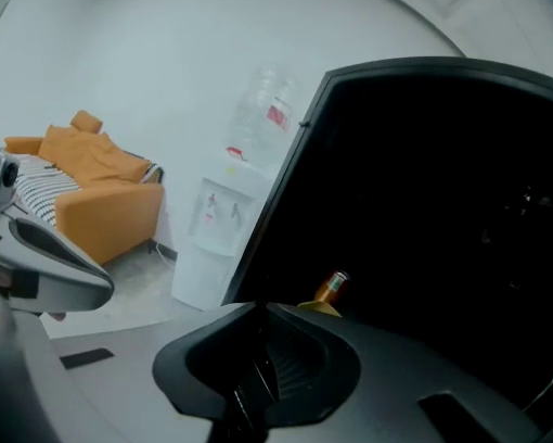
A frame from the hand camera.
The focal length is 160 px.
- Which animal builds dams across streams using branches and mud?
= The beaver
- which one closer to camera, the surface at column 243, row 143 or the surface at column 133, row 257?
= surface at column 243, row 143
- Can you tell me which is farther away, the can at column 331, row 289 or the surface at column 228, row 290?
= can at column 331, row 289
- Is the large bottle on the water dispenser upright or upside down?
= It is upside down.
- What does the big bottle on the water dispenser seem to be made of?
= It seems to be made of clear plastic.
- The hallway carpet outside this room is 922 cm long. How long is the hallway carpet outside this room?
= 922 cm
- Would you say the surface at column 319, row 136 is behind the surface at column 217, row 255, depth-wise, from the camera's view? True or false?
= False.
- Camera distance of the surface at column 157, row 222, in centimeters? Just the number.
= 98.7
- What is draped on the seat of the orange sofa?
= A striped cloth
